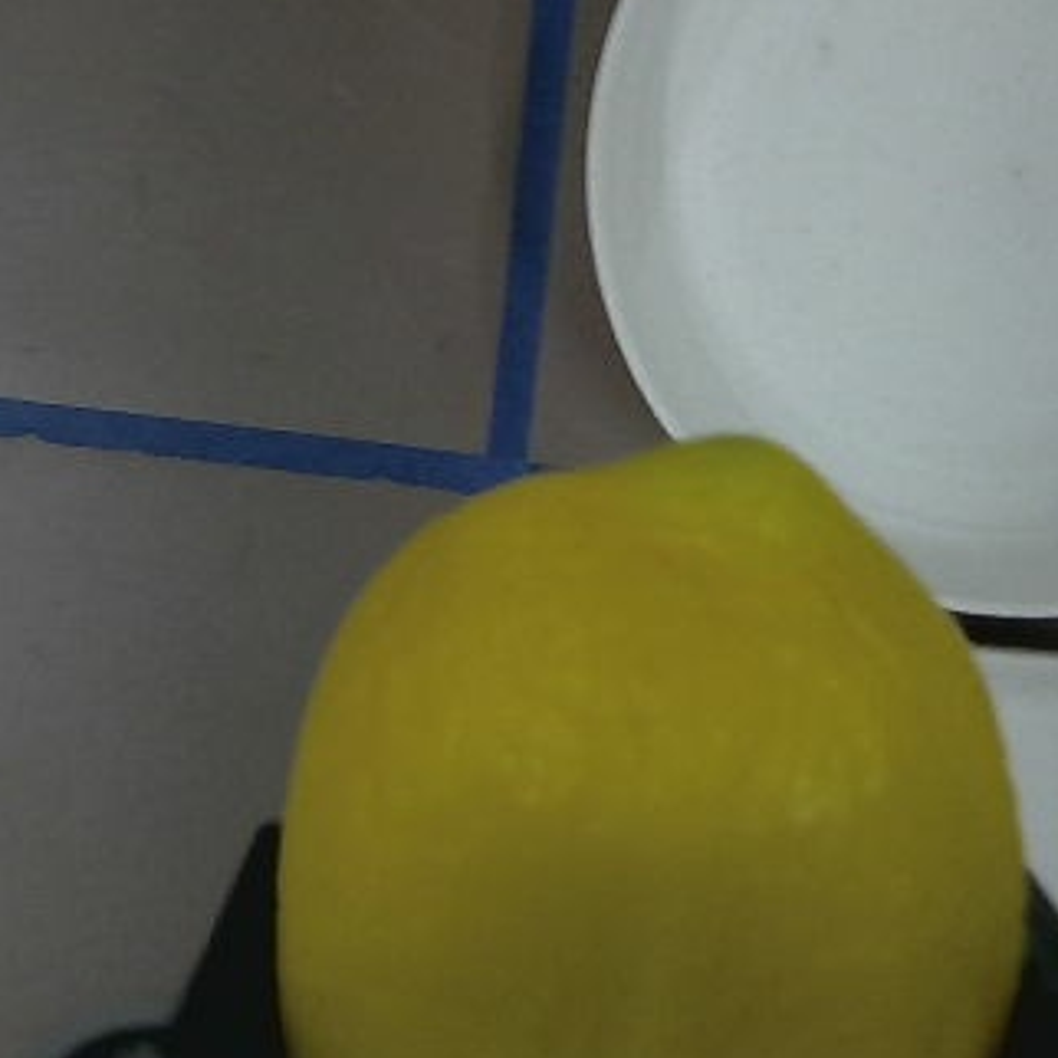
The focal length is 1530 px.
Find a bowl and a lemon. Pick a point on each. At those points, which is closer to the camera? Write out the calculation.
Bowl: at (1056, 149), depth ~ 35.1 cm
Lemon: at (652, 839), depth ~ 11.4 cm
Depths: 11.4 < 35.1
Closer: lemon
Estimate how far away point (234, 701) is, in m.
0.385
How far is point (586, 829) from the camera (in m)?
0.115
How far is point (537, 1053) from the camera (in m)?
0.116
